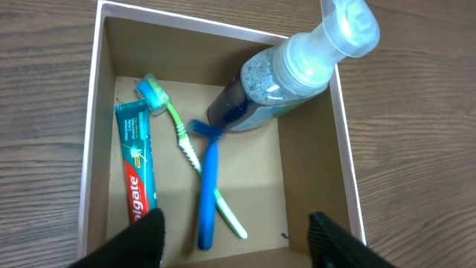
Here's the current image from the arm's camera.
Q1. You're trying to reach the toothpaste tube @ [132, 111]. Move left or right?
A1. I'm going with left.

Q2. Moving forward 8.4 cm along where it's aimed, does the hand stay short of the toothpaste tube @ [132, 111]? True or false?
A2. True

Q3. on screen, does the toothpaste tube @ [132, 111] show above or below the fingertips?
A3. In the image, the toothpaste tube @ [132, 111] is above the fingertips.

